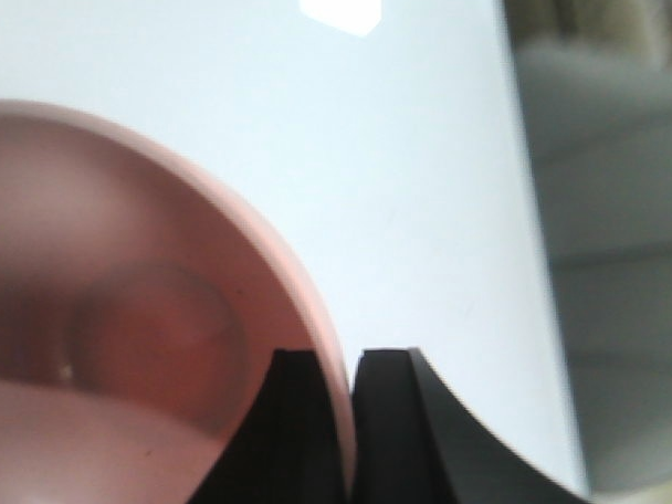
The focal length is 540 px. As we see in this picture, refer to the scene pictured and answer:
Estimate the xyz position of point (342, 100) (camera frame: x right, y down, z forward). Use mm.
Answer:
(5, -125, 446)

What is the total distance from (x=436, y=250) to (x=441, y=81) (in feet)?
0.567

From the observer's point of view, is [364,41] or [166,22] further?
[364,41]

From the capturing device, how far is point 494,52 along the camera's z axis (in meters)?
0.576

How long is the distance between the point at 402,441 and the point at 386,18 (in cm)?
48.5

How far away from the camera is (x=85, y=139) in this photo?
132 millimetres

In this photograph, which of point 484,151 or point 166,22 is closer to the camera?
point 166,22

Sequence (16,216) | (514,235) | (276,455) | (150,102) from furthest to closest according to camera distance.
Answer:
(514,235), (150,102), (16,216), (276,455)

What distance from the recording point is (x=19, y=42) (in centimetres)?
32.6

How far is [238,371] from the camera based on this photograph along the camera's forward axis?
0.158 m

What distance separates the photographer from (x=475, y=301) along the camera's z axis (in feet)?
1.527

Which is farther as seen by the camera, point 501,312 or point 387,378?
point 501,312

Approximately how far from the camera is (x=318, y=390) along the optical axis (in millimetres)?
94

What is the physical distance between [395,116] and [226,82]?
6.04 inches

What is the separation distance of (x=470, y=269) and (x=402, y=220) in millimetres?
78

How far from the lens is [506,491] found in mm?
68

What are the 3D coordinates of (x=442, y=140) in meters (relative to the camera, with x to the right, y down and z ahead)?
(0.097, -0.101, 0.496)

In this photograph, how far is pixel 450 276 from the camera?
0.457 m

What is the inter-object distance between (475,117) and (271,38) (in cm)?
21.7

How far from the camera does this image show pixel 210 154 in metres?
0.371

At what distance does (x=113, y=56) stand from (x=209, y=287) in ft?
0.862

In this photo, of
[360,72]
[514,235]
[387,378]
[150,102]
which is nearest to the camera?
[387,378]

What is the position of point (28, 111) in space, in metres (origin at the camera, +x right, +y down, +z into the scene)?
(-0.179, -0.082, 0.319)
